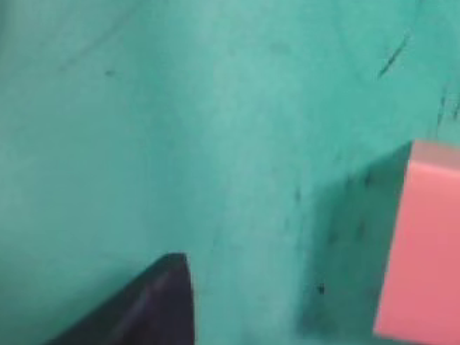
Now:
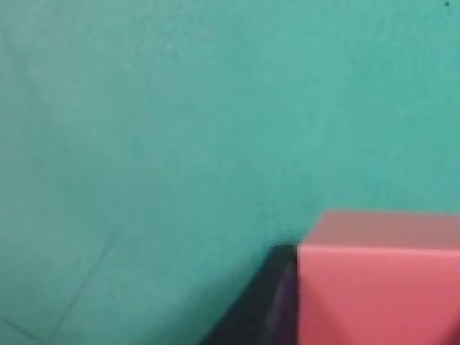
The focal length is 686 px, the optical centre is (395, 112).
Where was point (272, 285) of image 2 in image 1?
on the gripper
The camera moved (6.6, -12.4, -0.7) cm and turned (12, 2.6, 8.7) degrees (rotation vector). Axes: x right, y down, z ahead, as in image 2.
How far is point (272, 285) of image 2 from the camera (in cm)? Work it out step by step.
Same point in image 1: it moves with the camera, so can't triangulate
Depth by eye: about 10.2 cm
